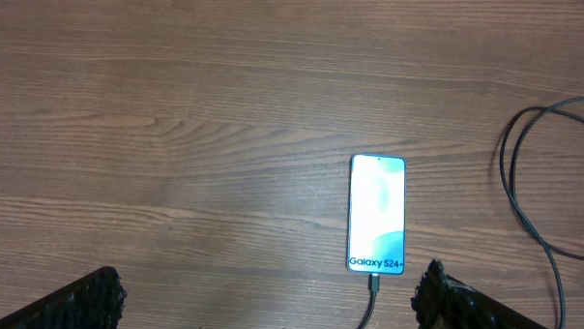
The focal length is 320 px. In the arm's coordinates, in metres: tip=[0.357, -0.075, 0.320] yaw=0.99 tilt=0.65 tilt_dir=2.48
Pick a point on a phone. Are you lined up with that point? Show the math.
Phone: pixel (376, 224)
Where the gripper would land, going straight down: (257, 246)
Gap right in the picture ≈ 0.157 m
Gap up in the picture ≈ 0.032 m
Picture right, in the arm's axes = (cos(yaw), sin(yaw)) = (cos(0.99), sin(0.99)) = (0.549, 0.836)
Picture up, in the arm's axes = (-sin(yaw), cos(yaw)) = (-0.836, 0.549)
Move = gap right × picture right + gap up × picture up = 0.157 × (0.549, 0.836) + 0.032 × (-0.836, 0.549) = (0.059, 0.149) m
Target = tip + move = (0.357, -0.075) + (0.059, 0.149) = (0.416, 0.074) m
Distance to move = √(0.059² + 0.149²) = 0.160 m
Lined up (within 0.02 m)? 0.160 ≥ 0.02, so no
